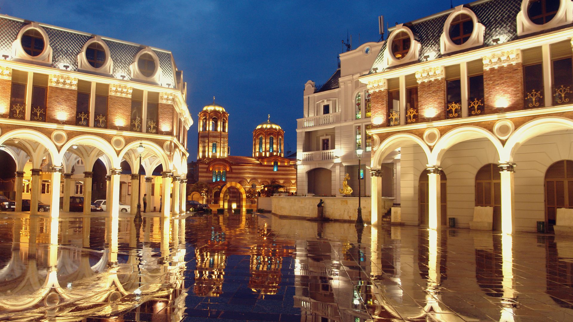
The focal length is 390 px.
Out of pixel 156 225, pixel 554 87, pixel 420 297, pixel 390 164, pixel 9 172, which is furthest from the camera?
pixel 9 172

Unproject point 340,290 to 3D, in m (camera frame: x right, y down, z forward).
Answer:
(0.91, 2.19, 6.57)

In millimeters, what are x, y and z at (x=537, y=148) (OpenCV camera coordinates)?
(11972, -606, 18531)

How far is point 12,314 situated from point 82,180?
4167cm

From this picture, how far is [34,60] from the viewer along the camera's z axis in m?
21.2

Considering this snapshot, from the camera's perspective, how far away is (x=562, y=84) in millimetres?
16484

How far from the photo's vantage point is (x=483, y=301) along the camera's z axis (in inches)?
234

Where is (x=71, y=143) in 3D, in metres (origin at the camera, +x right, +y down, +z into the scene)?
(-12.16, -0.99, 21.97)

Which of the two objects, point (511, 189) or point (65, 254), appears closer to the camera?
point (65, 254)

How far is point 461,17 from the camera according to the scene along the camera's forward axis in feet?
64.3

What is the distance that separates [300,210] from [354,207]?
4992 mm

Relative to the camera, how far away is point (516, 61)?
17.4 m

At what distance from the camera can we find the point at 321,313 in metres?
5.30

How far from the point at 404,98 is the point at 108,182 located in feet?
64.3

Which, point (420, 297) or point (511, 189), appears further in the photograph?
point (511, 189)

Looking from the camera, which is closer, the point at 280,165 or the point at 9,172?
the point at 9,172

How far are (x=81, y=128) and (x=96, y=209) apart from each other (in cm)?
1407

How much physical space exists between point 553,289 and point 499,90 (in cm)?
1329

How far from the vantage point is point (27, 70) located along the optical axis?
21.0 meters

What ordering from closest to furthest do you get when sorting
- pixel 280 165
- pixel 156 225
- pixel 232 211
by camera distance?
pixel 156 225, pixel 232 211, pixel 280 165

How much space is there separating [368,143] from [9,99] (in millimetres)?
23040

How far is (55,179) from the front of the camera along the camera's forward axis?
2180cm

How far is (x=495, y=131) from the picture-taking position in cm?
1762
